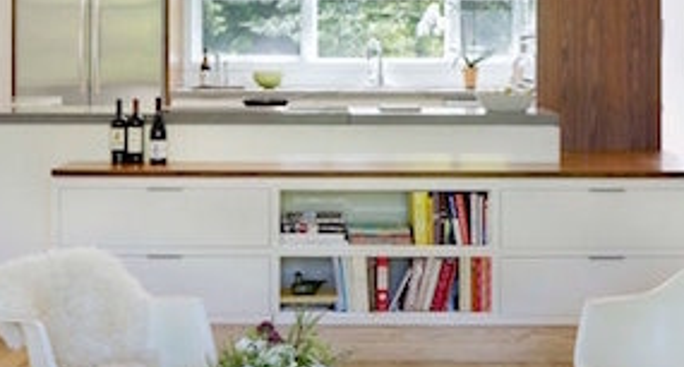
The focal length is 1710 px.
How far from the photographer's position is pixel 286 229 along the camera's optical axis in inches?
286

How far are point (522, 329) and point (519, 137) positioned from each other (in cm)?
110

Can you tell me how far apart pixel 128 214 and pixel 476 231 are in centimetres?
147

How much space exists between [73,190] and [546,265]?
2021mm

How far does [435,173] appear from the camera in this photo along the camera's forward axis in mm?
7164

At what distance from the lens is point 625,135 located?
8.93 meters

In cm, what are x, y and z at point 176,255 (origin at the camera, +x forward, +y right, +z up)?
(726, -70, -31)

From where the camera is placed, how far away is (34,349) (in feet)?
16.0

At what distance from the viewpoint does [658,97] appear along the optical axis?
884 cm

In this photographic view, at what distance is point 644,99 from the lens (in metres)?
8.89

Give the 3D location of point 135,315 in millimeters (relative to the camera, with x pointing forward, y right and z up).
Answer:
(5345, -645, -413)

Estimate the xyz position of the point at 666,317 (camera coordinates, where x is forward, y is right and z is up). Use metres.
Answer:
(5.30, 1.01, -0.42)

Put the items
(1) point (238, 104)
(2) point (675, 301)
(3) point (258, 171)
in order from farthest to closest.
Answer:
(1) point (238, 104) > (3) point (258, 171) > (2) point (675, 301)

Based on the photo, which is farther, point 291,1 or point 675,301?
point 291,1

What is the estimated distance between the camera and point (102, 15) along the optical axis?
37.4 ft

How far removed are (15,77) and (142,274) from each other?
15.0 feet

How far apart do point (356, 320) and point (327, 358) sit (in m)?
3.40

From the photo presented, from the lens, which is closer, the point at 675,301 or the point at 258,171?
the point at 675,301

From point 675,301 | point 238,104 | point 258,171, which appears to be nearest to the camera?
point 675,301

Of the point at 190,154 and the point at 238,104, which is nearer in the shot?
the point at 190,154

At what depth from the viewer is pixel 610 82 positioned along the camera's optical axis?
889 centimetres

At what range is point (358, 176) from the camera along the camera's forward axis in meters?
7.12

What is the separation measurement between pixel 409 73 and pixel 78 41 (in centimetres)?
237
